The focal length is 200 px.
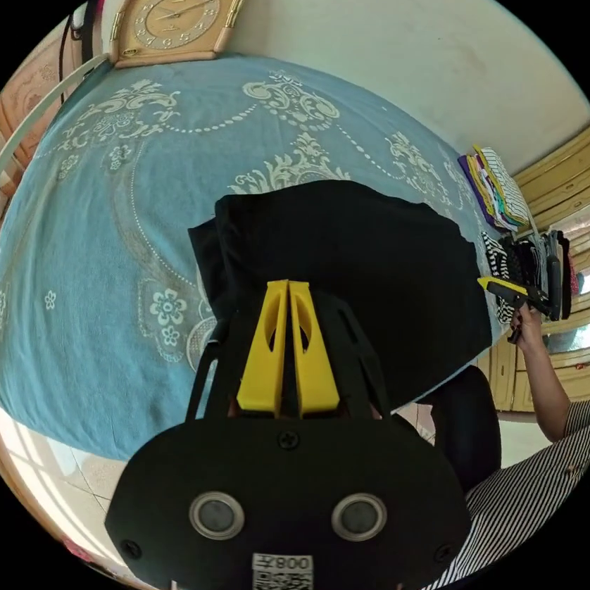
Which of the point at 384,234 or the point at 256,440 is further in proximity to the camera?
the point at 384,234

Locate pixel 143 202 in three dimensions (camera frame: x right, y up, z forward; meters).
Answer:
(-0.191, 0.116, 0.188)

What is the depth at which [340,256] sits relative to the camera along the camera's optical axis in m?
0.267

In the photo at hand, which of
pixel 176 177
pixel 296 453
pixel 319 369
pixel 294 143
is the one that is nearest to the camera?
pixel 296 453

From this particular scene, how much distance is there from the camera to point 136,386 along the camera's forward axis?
0.152 metres

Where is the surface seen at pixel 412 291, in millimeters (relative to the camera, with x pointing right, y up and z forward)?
(201, 4, 304)

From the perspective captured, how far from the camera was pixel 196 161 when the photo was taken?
0.733ft

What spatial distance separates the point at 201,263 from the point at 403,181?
1.554 feet

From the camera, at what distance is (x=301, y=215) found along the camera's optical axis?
25.5 centimetres

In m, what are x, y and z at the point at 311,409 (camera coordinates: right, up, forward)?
(0.006, -0.039, 0.062)

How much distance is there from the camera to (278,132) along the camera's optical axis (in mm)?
288

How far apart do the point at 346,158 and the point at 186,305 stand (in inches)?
15.22

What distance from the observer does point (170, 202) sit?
201mm

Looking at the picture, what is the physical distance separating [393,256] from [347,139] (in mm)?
289

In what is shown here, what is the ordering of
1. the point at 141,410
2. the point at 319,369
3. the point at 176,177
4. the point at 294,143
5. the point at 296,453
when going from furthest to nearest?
1. the point at 294,143
2. the point at 176,177
3. the point at 141,410
4. the point at 319,369
5. the point at 296,453

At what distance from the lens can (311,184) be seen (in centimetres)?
27.4

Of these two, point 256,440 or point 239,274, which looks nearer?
point 256,440

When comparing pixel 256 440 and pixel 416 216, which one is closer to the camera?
pixel 256 440

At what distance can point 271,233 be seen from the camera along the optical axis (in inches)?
9.17

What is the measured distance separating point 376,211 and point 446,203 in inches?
15.01

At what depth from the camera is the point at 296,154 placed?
28.9cm

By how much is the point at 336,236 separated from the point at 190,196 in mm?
205

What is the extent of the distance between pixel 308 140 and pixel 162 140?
0.850ft
